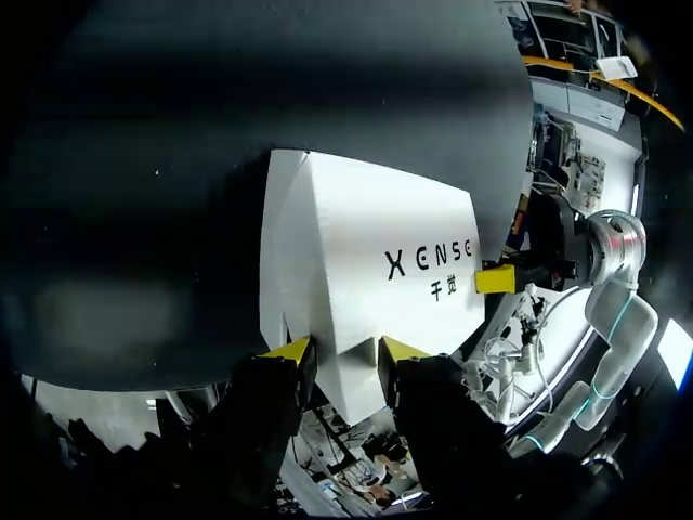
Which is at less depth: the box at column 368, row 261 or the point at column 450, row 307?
box at column 368, row 261

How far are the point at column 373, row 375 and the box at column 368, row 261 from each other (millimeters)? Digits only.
66

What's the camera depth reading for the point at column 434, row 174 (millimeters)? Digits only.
229

